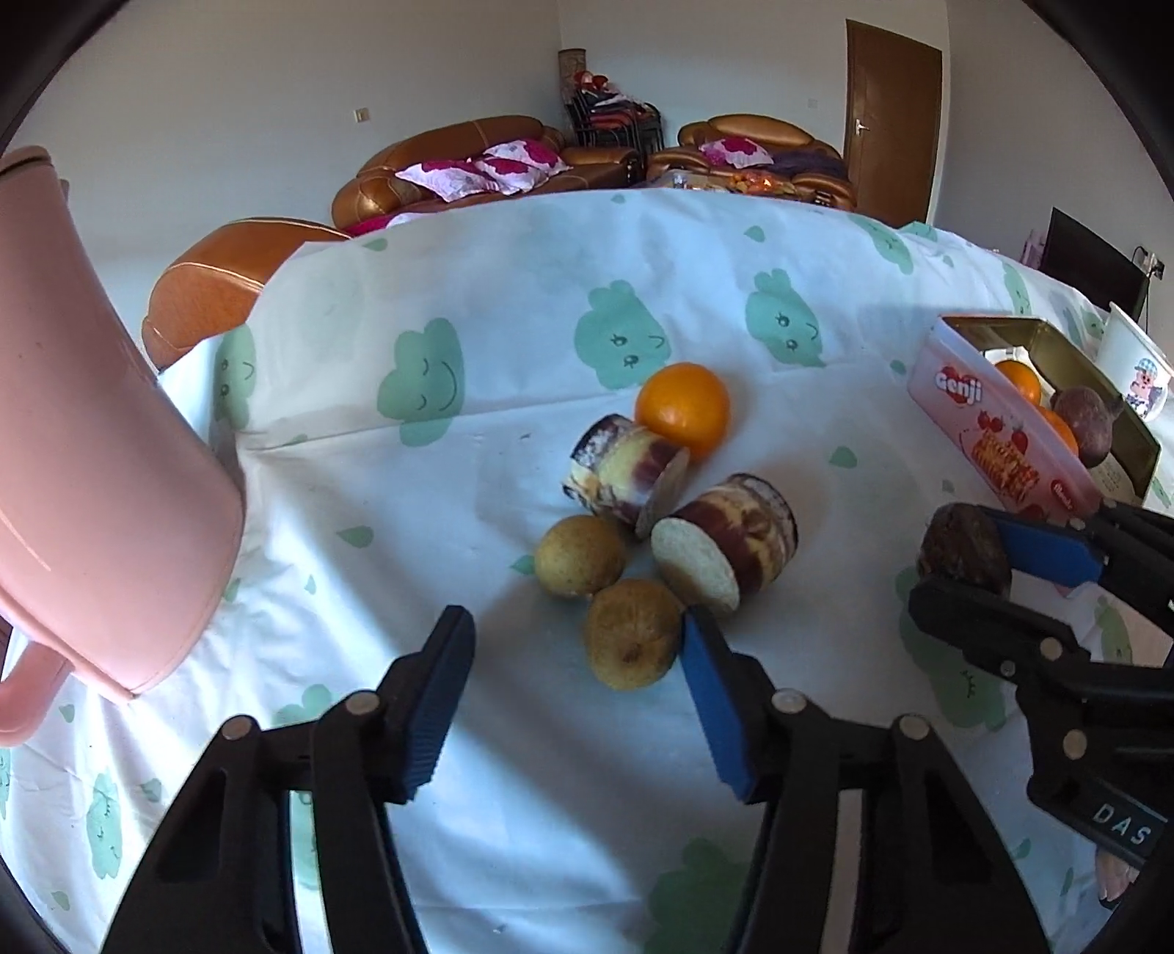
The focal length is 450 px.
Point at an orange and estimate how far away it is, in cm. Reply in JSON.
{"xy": [682, 402], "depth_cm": 14.9}
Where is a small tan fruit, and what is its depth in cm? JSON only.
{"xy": [580, 555], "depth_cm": 12.0}
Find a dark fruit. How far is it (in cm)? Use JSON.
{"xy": [960, 544], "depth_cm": 8.9}
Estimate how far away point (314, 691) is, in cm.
11.3
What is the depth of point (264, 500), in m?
0.16
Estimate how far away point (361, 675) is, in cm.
11.5
